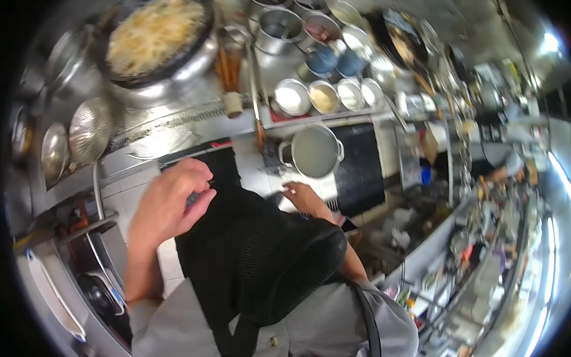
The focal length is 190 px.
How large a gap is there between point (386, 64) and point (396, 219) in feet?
4.78

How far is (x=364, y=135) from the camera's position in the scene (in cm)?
177.0

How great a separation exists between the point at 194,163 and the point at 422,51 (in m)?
1.47

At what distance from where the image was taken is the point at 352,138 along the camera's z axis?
1726mm

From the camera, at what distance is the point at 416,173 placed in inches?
64.69

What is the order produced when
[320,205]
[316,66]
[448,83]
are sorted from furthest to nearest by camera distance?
[448,83] > [316,66] > [320,205]

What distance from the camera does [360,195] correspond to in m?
1.79

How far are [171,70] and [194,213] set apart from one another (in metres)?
0.58

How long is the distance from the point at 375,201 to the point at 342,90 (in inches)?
59.57

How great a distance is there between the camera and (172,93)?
59.1 centimetres

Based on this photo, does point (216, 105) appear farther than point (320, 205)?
Yes

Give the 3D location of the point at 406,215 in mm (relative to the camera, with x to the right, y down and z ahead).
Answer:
(1240, 384, 1644)

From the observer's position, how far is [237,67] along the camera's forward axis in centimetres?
60.0

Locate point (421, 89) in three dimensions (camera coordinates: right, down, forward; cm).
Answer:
(97.1, -64.6, 99.6)

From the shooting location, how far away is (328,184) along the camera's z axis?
5.467ft

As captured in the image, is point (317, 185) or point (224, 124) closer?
point (224, 124)

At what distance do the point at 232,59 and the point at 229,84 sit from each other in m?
0.12

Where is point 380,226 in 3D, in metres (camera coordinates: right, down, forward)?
(0.922, 0.480, 1.665)

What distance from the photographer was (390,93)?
80.2 cm

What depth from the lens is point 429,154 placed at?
1.50 m

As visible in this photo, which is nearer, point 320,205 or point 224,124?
point 320,205

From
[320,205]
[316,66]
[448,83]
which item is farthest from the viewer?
[448,83]

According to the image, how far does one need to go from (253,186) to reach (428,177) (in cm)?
178.4
